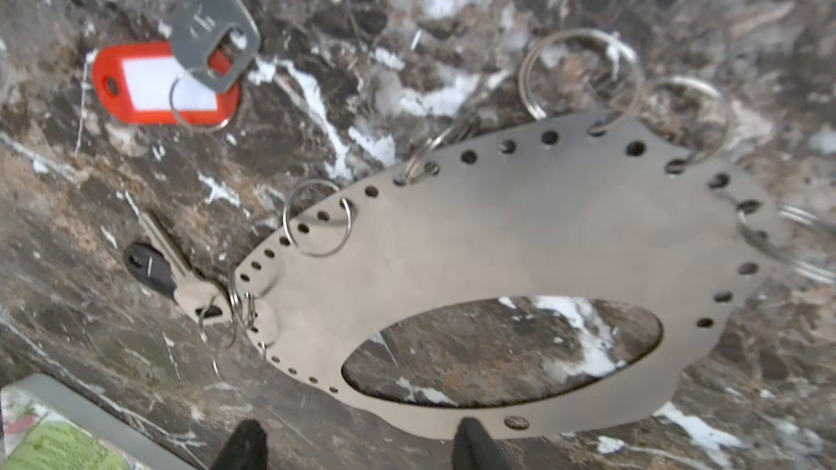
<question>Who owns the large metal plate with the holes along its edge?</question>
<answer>The photo does not show who owns the metal plate.</answer>
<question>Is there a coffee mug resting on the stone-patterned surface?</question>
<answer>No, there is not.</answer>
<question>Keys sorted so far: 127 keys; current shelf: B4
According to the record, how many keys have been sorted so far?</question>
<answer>127 keys</answer>
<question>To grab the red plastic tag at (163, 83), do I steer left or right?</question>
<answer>left</answer>
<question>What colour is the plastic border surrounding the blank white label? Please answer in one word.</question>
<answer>Red</answer>
